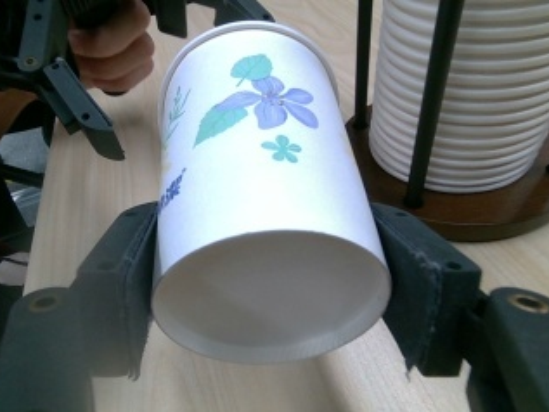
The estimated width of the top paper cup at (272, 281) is 4.1 centimeters.
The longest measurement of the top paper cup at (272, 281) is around 8.5 centimeters.
